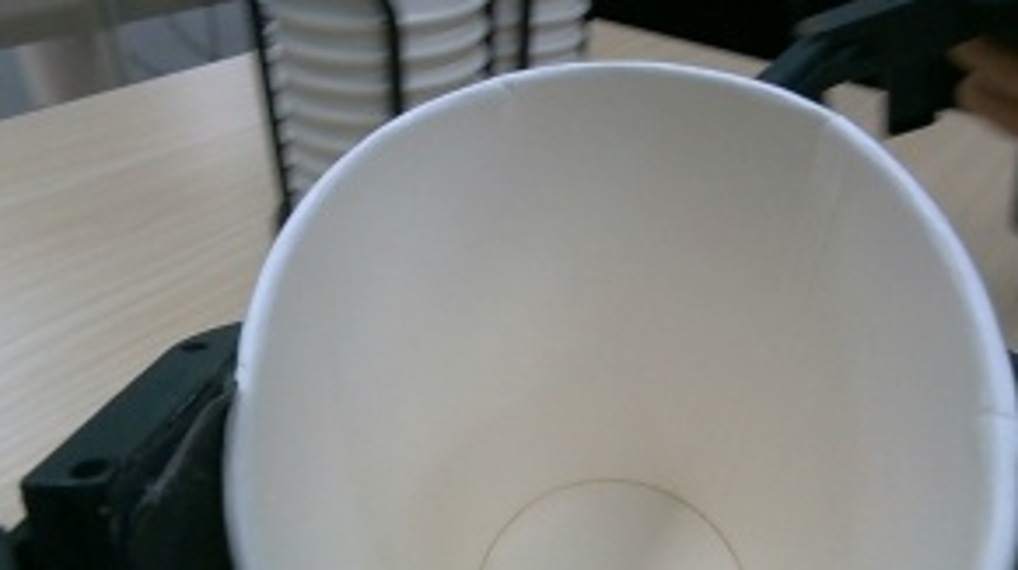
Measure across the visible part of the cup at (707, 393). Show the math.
Physical size ~ 7.4 cm
Opposite edges: (236, 393), (1012, 393)
Apparent size = 1012 - 236 = 776 px
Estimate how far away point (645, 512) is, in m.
0.151
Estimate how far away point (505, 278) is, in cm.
11.2
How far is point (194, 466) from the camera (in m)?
0.073
